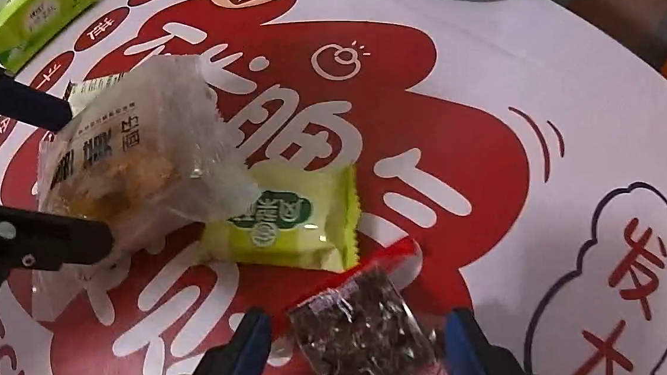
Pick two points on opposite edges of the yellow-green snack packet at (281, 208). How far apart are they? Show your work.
True span ≈ 4.4 cm
Edge pixels: (278, 265), (285, 163)
Span in the image = √((285 - 278)² + (265 - 163)²) = 102 px
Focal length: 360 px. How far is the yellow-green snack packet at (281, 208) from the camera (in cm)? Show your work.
Distance from the camera = focal length × true span / span in the image = 360 × 4.4 / 102 = 15.5 cm
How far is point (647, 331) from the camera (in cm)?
13.2
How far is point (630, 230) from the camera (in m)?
0.15
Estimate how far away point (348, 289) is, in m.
0.12
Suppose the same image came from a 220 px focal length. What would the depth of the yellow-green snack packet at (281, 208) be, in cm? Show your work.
Distance from the camera = focal length × true span / span in the image = 220 × 4.4 / 102 = 9.5 cm
